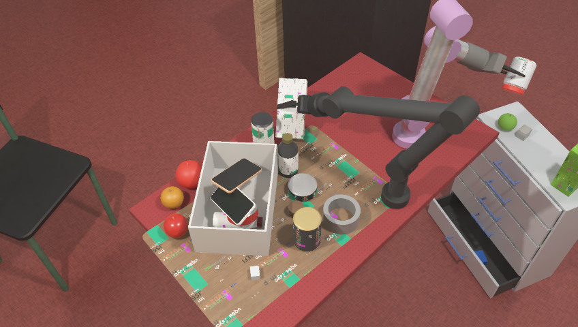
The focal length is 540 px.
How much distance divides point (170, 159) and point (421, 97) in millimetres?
1692

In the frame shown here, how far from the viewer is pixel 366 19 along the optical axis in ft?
7.826

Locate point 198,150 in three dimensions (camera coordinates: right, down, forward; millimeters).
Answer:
(-493, -69, 2922)

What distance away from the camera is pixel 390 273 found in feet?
7.934

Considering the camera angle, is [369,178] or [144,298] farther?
[144,298]

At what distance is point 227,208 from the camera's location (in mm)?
1423

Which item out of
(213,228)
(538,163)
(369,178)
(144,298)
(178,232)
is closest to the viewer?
(213,228)

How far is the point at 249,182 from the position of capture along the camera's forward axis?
1599 millimetres

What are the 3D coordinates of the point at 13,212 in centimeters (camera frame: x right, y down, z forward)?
(-108.3, 19.2, 211.0)

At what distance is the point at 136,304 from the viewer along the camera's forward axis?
2.342 m

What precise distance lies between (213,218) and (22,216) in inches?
41.35

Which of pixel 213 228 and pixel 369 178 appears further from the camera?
pixel 369 178

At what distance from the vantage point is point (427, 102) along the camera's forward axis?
123.7 centimetres

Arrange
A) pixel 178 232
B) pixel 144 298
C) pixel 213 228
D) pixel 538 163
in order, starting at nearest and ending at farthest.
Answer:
1. pixel 213 228
2. pixel 178 232
3. pixel 538 163
4. pixel 144 298

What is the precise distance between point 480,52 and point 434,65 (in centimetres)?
21.0

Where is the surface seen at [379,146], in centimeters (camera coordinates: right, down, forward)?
(28.5, -5.3, 168.8)

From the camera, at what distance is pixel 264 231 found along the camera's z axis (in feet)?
4.425

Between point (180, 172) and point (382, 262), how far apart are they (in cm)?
125.1

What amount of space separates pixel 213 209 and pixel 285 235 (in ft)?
0.746

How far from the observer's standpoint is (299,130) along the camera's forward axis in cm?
164.6

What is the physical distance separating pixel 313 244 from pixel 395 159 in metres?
0.314

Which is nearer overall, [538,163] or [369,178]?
[369,178]

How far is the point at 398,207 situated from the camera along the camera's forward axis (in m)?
1.521
